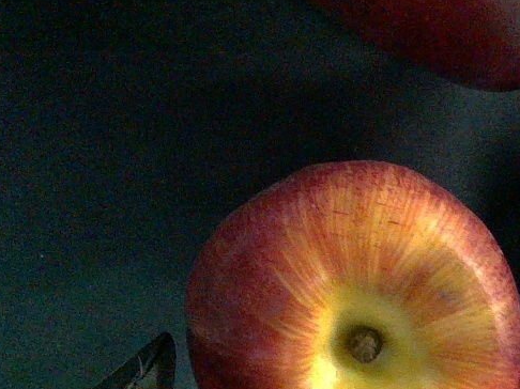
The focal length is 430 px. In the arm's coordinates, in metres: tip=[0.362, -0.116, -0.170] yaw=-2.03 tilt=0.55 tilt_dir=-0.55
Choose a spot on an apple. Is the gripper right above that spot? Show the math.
Apple: pixel (293, 262)
Where the gripper would land: (348, 351)
Error right in the image: about -0.014 m
Error up in the image: about 0.021 m
Image right, in the arm's axes = (cos(yaw), sin(yaw)) = (cos(-2.03), sin(-2.03)) = (-0.443, -0.896)
Image up, in the arm's axes = (-sin(yaw), cos(yaw)) = (0.896, -0.443)
Move = error right * image right + error up * image up = -0.014 * (-0.443, -0.896) + 0.021 * (0.896, -0.443) = (0.025, 0.003) m
New position = tip + move = (0.362, -0.116) + (0.025, 0.003) = (0.387, -0.113) m
Length of the move = sqrt(0.025^2 + 0.003^2) = 0.025 m
Lined up (within 0.02 m)? 0.025 >= 0.02, so no
